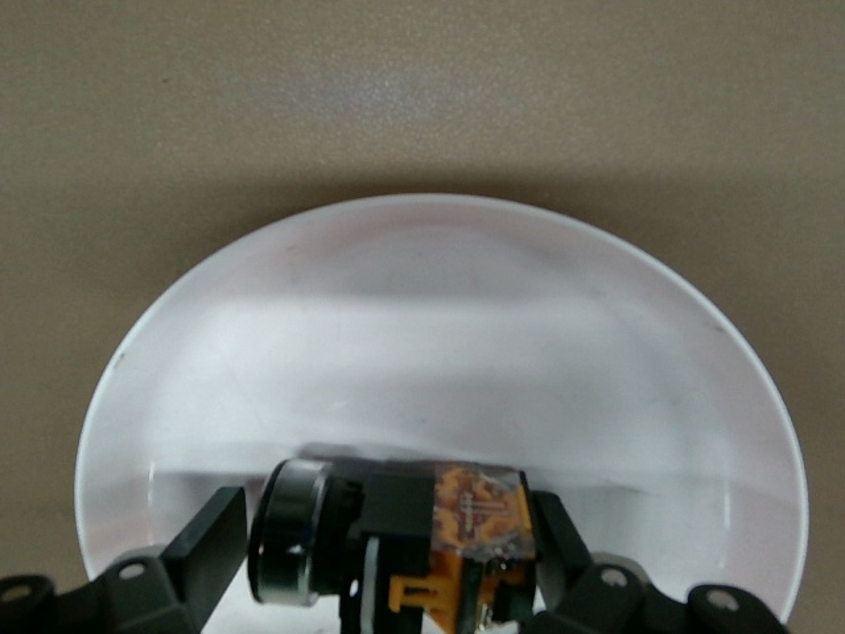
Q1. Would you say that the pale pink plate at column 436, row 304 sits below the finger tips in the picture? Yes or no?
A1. No.

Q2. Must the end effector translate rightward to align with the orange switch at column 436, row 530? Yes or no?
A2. Yes.

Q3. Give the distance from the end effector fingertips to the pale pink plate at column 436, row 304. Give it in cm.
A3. Around 7.3 cm, I'd say.

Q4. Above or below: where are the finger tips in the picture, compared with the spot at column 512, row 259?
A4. The finger tips appear below the spot at column 512, row 259 in the picture.

